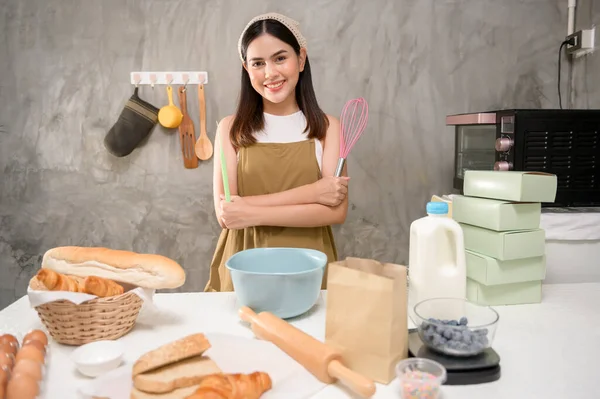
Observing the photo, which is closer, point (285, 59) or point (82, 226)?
point (285, 59)

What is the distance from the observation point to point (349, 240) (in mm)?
2555

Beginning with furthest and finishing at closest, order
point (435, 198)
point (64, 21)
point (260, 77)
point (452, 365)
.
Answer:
point (64, 21) → point (435, 198) → point (260, 77) → point (452, 365)

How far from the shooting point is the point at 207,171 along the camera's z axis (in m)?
2.49

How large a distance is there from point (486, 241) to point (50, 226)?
2.19 meters

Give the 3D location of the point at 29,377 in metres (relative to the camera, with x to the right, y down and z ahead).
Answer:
(-0.40, 0.26, 0.72)

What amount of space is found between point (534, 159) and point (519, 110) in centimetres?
18

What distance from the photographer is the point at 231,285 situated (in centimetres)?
151

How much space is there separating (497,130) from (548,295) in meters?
0.78

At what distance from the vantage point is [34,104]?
2457 mm

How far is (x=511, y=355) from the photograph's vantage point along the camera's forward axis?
0.86 metres

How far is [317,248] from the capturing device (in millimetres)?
1710

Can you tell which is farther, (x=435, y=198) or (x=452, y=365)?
(x=435, y=198)

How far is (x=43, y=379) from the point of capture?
77 centimetres

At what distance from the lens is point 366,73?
2480 millimetres

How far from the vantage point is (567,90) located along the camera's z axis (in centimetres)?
258

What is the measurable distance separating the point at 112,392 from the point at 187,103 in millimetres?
1927

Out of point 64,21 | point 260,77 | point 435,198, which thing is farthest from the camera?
point 64,21

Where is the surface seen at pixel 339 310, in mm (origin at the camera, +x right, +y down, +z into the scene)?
(64, 181, 797)

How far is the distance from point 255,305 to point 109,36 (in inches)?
76.7

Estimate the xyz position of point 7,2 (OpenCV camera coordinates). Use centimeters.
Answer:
(-144, -97, 241)

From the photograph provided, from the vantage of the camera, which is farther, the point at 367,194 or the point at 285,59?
the point at 367,194

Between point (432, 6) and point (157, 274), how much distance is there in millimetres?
2105
